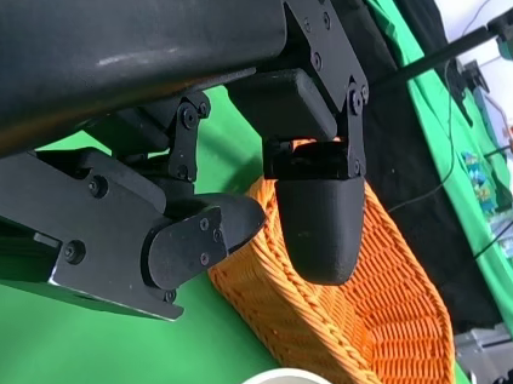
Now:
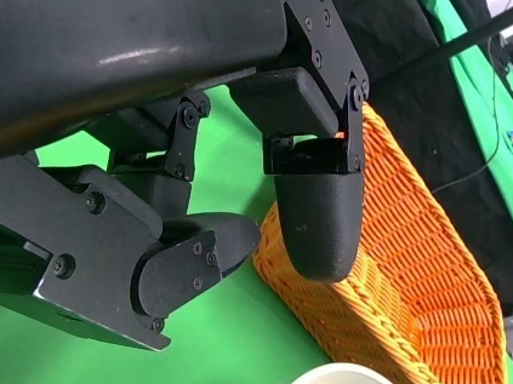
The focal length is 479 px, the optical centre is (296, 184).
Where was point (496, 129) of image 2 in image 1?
[451, 150]
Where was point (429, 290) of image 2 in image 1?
[383, 303]
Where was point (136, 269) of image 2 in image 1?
on the gripper
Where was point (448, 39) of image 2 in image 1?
[405, 63]
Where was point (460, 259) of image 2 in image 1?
[411, 273]
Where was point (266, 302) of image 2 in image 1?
[220, 312]
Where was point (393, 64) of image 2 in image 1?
hidden
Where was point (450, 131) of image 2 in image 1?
[407, 151]
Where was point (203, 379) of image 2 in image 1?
out of view
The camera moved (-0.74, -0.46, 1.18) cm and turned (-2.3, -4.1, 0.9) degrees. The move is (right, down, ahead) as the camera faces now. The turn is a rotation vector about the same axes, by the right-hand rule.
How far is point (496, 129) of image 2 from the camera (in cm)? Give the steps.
Same point in image 1: (451, 150)
Lens distortion: small
Without the rotation = (451, 150) rotated by (2.3, 4.1, -0.9) degrees = (490, 127)
Shift in x = 490 − 496 = -6 px, too small to triangulate
Depth ≈ 82.8 cm
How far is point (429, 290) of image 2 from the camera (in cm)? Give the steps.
Same point in image 1: (383, 303)
Lens distortion: small
Without the rotation = (383, 303) rotated by (2.3, 4.1, -0.9) degrees = (420, 283)
Shift in x = 420 − 429 = -9 px, too small to triangulate
Depth ≈ 48.2 cm
